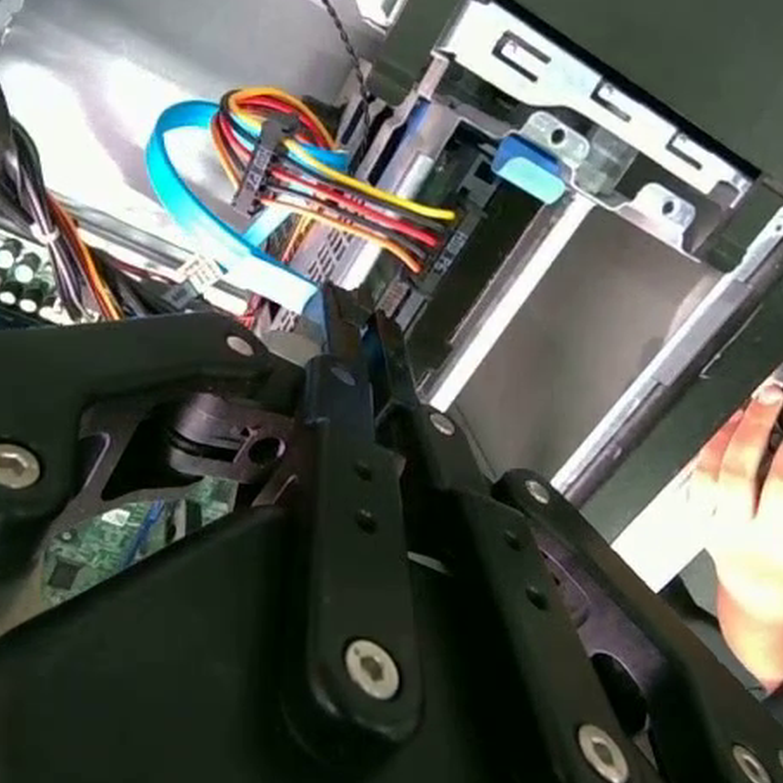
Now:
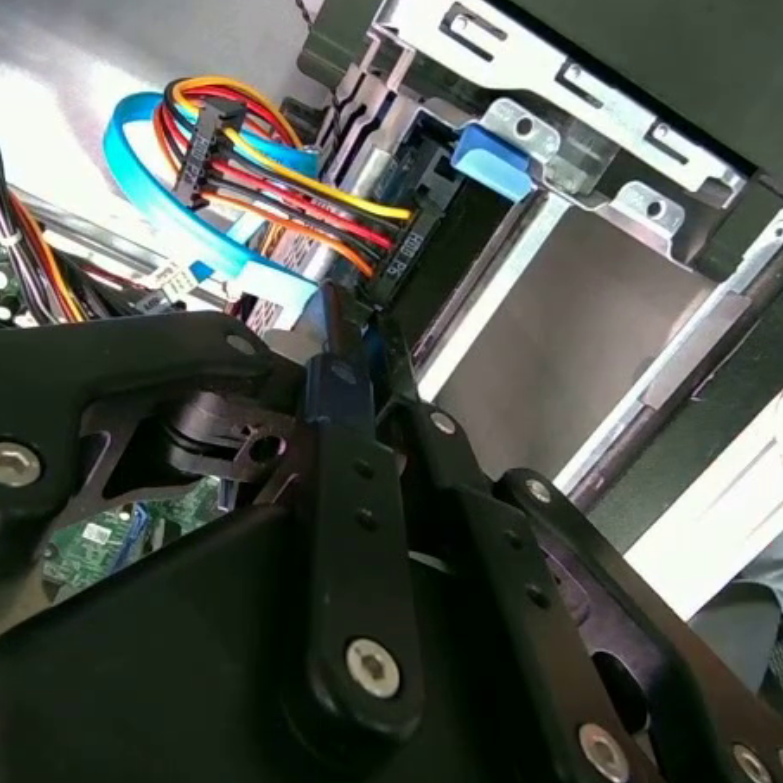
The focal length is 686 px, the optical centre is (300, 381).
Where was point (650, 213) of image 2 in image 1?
[665, 211]
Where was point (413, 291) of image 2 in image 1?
[453, 284]
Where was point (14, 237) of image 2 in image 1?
[53, 235]
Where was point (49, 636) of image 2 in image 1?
on the gripper
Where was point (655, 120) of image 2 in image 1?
[676, 131]
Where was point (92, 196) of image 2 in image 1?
[109, 191]
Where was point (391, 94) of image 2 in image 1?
[423, 100]
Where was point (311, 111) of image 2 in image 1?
[330, 109]
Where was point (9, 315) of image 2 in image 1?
[34, 307]
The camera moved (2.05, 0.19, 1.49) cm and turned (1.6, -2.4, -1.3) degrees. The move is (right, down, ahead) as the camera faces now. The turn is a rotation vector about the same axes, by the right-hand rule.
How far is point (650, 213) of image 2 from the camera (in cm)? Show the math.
Same point in image 1: (665, 211)
Lens distortion: small
With the camera's turn undone = (665, 211) rotated by (-1.6, 2.4, 1.3) degrees = (704, 236)
Shift in x = 704 - 650 = 54 px
Pixels from centre = 704 - 300 = 404 px
Depth = (focal length * move right - pixels from centre * move ahead) / shift = (686 * 2.05 - 404 * 1.49) / 54 = (1406.3 - 601.96) / 54 = 804.34 / 54 = 14.9 cm
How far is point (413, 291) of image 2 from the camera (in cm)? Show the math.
Same point in image 1: (453, 284)
Lens distortion: small
With the camera's turn undone = (453, 284) rotated by (-1.6, 2.4, 1.3) degrees = (485, 306)
Shift in x = 485 - 413 = 72 px
Pixels from centre = 485 - 300 = 185 px
Depth = (focal length * move right - pixels from centre * move ahead) / shift = (686 * 2.05 - 185 * 1.49) / 72 = (1406.3 - 275.65) / 72 = 1130.65 / 72 = 15.7 cm
